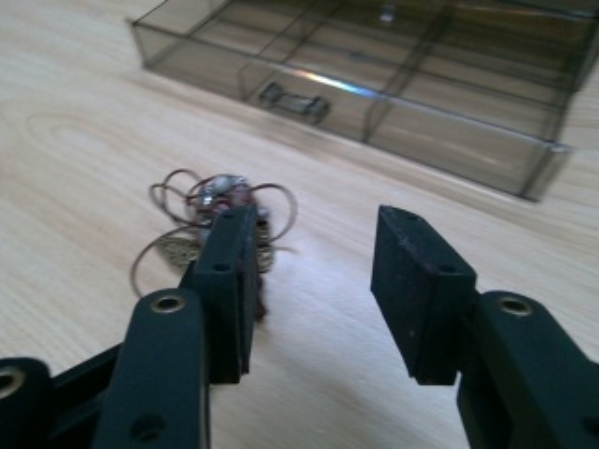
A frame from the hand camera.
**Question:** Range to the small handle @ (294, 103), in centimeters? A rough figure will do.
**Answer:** 19 cm

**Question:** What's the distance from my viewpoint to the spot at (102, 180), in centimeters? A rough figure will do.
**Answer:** 19 cm

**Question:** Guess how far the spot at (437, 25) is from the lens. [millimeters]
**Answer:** 259 mm

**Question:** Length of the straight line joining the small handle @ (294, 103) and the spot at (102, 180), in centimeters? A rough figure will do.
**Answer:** 10 cm

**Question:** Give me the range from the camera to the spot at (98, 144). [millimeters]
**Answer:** 203 mm

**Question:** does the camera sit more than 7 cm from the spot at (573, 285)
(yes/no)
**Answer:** Yes

